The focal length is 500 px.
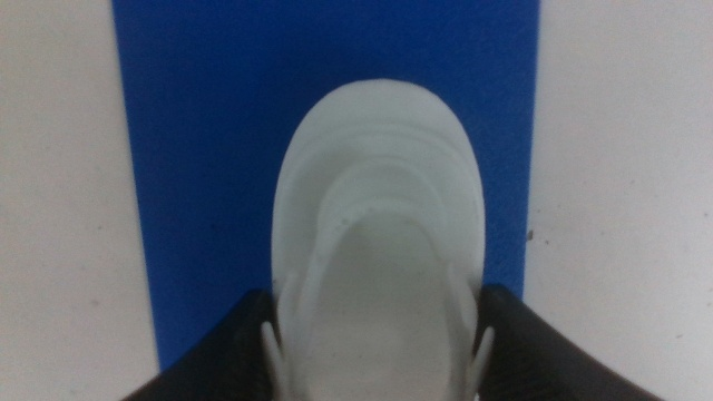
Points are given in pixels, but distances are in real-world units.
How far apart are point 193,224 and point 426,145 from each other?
0.064 metres

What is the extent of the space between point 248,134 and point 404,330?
6.1 cm

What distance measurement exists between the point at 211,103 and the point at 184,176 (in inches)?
0.80

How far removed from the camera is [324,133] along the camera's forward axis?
0.124 metres

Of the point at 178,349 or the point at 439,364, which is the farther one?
the point at 178,349

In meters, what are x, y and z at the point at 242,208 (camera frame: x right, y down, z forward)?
(-0.031, 0.001, 0.131)

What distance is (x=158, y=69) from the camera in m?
0.123

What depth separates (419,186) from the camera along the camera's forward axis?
4.81 inches

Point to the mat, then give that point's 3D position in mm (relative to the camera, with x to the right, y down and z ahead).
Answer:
(202, 167), at (-41, -9, 128)

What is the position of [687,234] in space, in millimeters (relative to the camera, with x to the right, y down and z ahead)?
(85, 8, 132)

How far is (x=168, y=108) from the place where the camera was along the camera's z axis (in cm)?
12.5

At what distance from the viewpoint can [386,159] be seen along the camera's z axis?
12.2 centimetres

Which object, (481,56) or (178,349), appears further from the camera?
(178,349)

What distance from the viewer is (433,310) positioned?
12.0 cm

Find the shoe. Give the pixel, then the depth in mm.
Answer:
[379, 201], 119 mm

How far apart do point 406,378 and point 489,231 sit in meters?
0.043

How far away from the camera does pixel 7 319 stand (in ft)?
0.468

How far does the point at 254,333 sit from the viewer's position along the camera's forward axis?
0.102m
